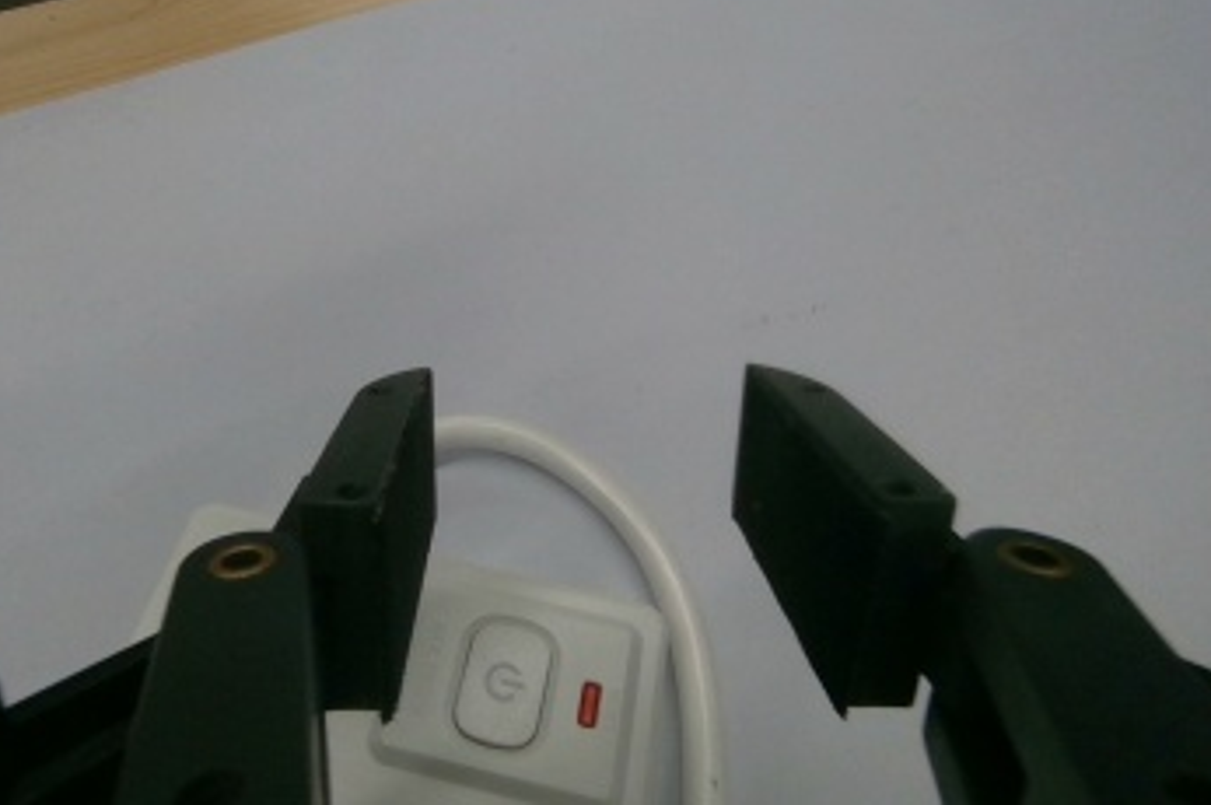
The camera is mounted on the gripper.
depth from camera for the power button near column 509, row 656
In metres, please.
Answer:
0.120 metres
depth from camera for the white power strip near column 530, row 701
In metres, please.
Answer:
0.116 metres
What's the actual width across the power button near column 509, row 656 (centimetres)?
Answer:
1.3 centimetres
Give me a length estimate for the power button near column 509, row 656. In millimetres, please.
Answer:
19 millimetres
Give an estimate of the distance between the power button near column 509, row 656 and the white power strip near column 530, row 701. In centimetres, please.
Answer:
0.8 centimetres
